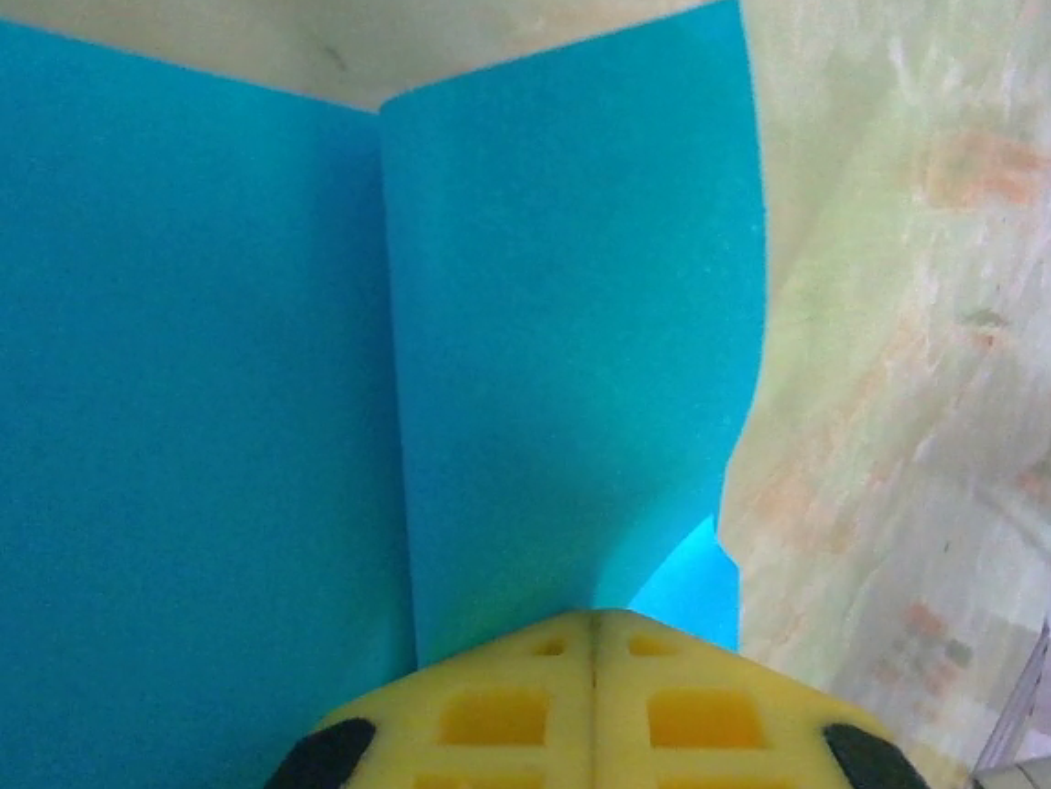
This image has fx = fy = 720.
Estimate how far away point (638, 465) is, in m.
0.09
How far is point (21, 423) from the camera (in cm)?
4.6
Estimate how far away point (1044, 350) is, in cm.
32.1
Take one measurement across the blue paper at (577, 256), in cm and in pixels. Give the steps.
True size: about 6.3 cm
Edge pixels: (563, 48), (601, 605)
Apparent size = sqrt((601 - 563)^2 + (605 - 48)^2) = 558 px
